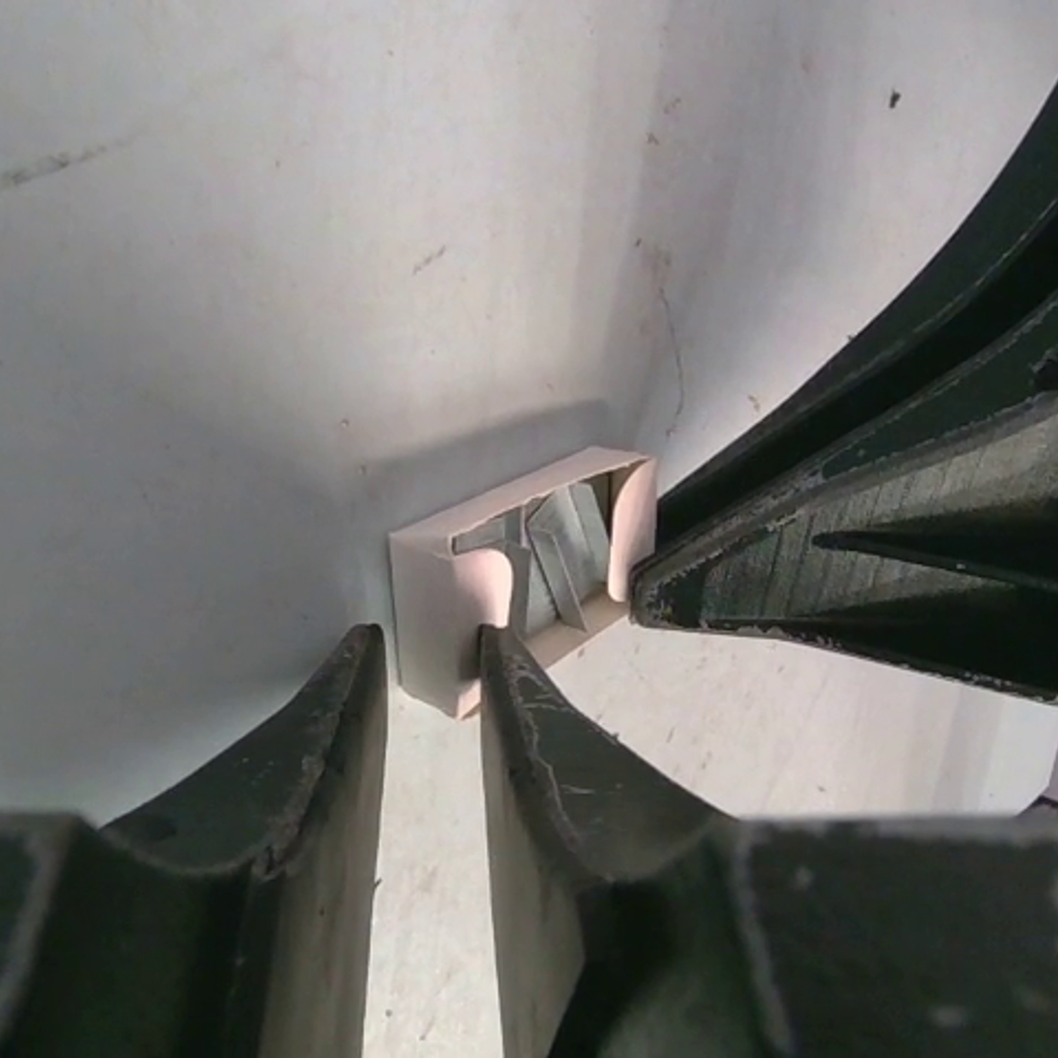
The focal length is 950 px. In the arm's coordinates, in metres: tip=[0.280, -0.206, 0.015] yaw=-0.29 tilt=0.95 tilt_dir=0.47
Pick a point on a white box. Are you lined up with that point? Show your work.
White box: pixel (450, 585)
Going straight down, the gripper lands at: (429, 644)
Gap right in the image: about 0.001 m
Gap up in the image: about 0.011 m
Image right, in the arm's axes = (cos(yaw), sin(yaw)) = (cos(-0.29), sin(-0.29)) = (0.958, -0.286)
Image up, in the arm's axes = (-sin(yaw), cos(yaw)) = (0.286, 0.958)
Move = gap right * image right + gap up * image up = 0.001 * (0.958, -0.286) + 0.011 * (0.286, 0.958) = (0.004, 0.010) m
Target = tip + move = (0.280, -0.206) + (0.004, 0.010) = (0.284, -0.196) m
Distance to move = sqrt(0.004^2 + 0.010^2) = 0.011 m
Lined up (within 0.02 m)? 0.011 < 0.02, so yes
